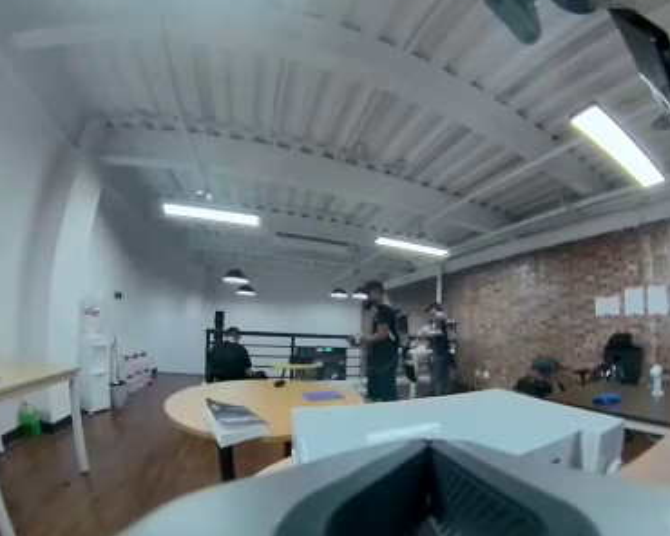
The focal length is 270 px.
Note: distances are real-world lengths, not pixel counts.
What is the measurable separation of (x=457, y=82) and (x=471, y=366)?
403.3 centimetres

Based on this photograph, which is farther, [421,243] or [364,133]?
[421,243]

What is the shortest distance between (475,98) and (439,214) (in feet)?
5.192

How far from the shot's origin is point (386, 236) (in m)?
3.778

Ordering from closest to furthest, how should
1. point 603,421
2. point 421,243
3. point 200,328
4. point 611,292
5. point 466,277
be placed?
point 603,421 → point 611,292 → point 421,243 → point 466,277 → point 200,328

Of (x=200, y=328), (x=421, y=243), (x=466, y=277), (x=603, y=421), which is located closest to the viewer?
(x=603, y=421)

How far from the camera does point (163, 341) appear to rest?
187.09 inches

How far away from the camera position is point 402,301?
5.348m

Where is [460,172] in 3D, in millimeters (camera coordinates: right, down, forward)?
(1357, -1123, 2804)

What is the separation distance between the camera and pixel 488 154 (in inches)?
94.20

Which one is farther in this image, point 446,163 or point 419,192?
point 419,192

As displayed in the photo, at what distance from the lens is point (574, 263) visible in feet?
8.040

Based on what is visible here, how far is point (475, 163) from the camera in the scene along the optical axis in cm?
259.0

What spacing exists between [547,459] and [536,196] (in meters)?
3.696

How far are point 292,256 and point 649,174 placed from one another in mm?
5242

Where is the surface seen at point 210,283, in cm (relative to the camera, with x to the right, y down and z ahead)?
(-238.5, 25.2, 530.3)

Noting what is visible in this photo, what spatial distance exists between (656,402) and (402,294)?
4797 mm

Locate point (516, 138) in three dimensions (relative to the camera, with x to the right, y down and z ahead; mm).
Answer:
(1328, -1073, 1726)

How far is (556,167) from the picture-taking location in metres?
1.853

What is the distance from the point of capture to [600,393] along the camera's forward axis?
95.1cm

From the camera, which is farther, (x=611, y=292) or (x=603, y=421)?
(x=611, y=292)

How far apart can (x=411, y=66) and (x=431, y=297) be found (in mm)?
4206

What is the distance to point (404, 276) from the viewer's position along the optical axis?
5274 millimetres
